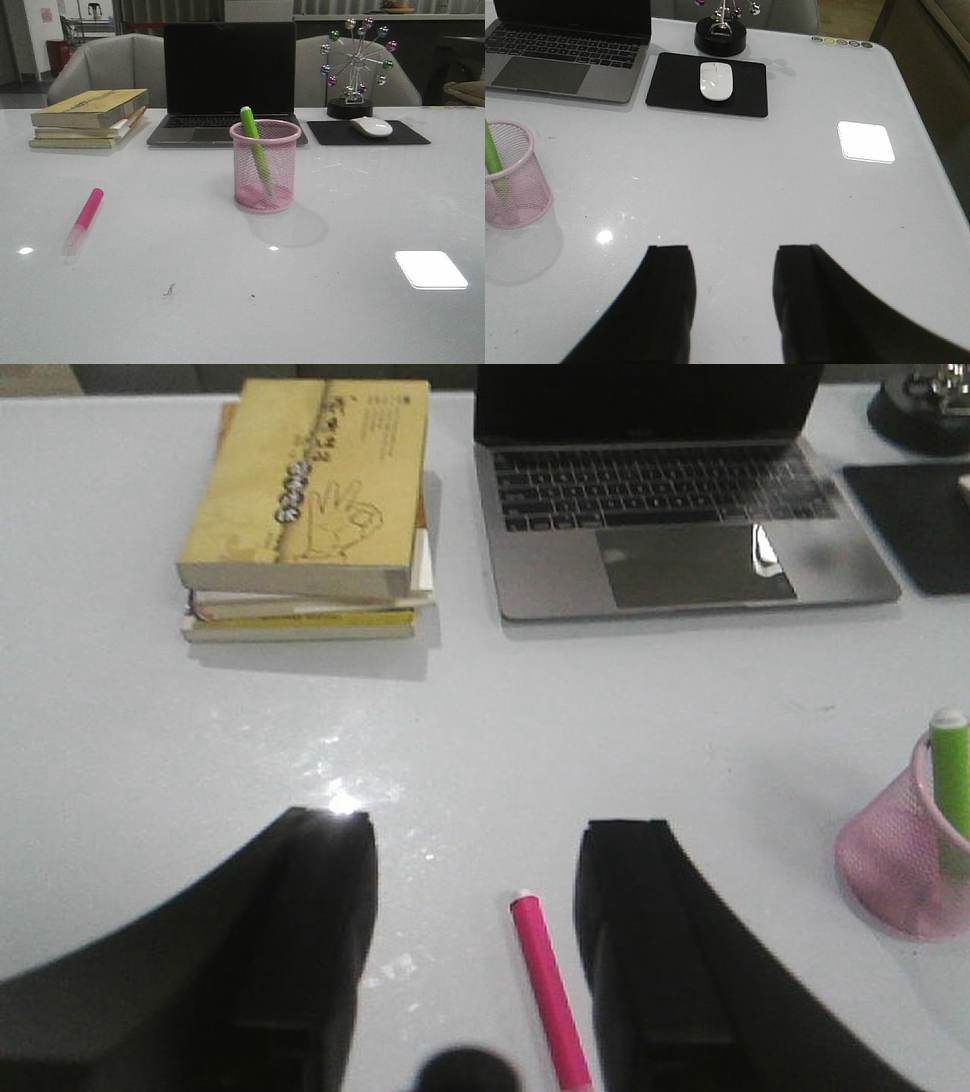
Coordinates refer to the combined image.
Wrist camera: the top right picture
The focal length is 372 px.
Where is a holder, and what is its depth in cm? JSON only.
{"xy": [511, 178], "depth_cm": 39.7}
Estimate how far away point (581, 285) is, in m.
0.416
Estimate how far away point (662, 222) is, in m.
0.477
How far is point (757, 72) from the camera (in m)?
0.711
